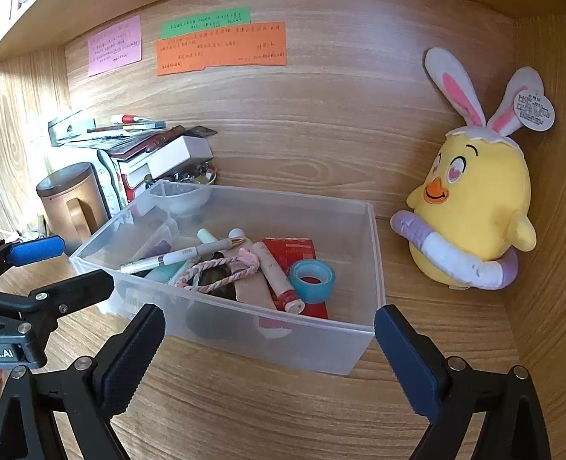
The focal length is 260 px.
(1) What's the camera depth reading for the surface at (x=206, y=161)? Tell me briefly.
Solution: About 0.39 m from the camera.
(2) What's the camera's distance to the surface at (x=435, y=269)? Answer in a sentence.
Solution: It's about 0.23 m away.
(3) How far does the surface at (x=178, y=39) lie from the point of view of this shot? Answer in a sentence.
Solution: It's about 0.30 m away.
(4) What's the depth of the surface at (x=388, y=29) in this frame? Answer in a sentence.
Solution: It's roughly 0.24 m from the lens.
